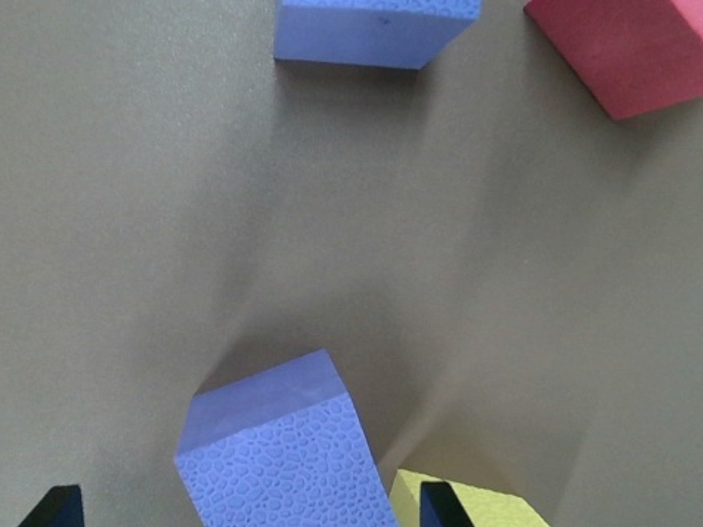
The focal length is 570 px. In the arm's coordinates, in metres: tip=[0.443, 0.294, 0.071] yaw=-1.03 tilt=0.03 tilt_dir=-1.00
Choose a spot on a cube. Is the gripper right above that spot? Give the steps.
Cube: pixel (275, 465)
Going straight down, the gripper lands at: (254, 463)
Error right in the picture ≈ 0.008 m
Error up in the picture ≈ -0.001 m
Picture right, in the arm's axes = (cos(yaw), sin(yaw)) = (cos(-1.03), sin(-1.03)) = (0.515, -0.857)
Picture up, in the arm's axes = (-sin(yaw), cos(yaw)) = (0.857, 0.515)
Move = error right × picture right + error up × picture up = 0.008 × (0.515, -0.857) + (-0.001) × (0.857, 0.515) = (0.003, -0.007) m
New position = tip + move = (0.443, 0.294) + (0.003, -0.007) = (0.446, 0.287) m
Distance to move = √(0.003² + (-0.007)²) = 0.008 m
Lined up (within 0.02 m)? 0.008 < 0.02, so yes
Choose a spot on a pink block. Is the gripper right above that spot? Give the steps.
Pink block: pixel (652, 12)
Going straight down, the gripper lands at: (254, 463)
Error right in the picture ≈ 0.131 m
Error up in the picture ≈ 0.143 m
Picture right, in the arm's axes = (cos(yaw), sin(yaw)) = (cos(-1.03), sin(-1.03)) = (0.515, -0.857)
Picture up, in the arm's axes = (-sin(yaw), cos(yaw)) = (0.857, 0.515)
Move = error right × picture right + error up × picture up = 0.131 × (0.515, -0.857) + 0.143 × (0.857, 0.515) = (0.190, -0.039) m
New position = tip + move = (0.443, 0.294) + (0.190, -0.039) = (0.633, 0.255) m
Distance to move = √(0.190² + (-0.039)²) = 0.194 m
Lined up (within 0.02 m)? 0.194 ≥ 0.02, so no
